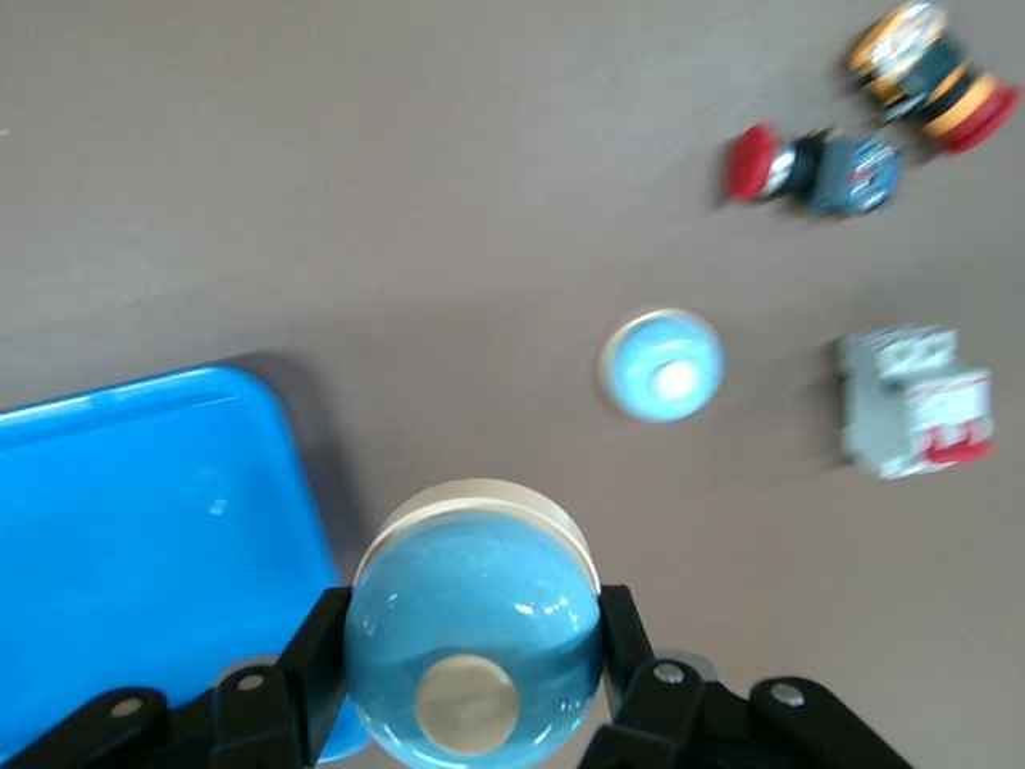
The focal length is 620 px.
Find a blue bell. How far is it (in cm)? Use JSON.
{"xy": [474, 625], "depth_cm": 11.9}
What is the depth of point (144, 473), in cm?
36.9
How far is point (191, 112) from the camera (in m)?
0.327
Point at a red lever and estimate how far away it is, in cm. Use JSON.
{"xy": [961, 450], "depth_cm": 31.2}
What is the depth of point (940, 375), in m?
0.315
